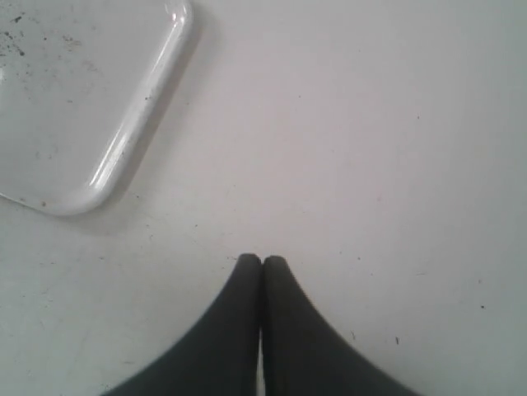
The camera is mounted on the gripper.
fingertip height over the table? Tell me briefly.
I'd estimate 17.5 centimeters.
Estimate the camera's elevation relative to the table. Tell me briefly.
It's 29.7 centimeters up.
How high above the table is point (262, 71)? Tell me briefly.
Its height is 0.0 centimeters.
